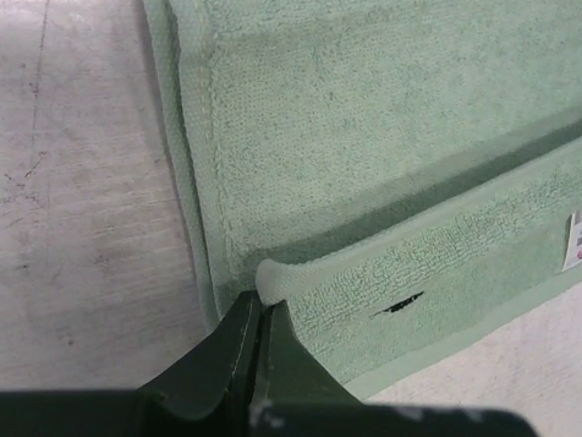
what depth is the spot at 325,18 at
5.7 in

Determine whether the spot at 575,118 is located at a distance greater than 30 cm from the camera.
no

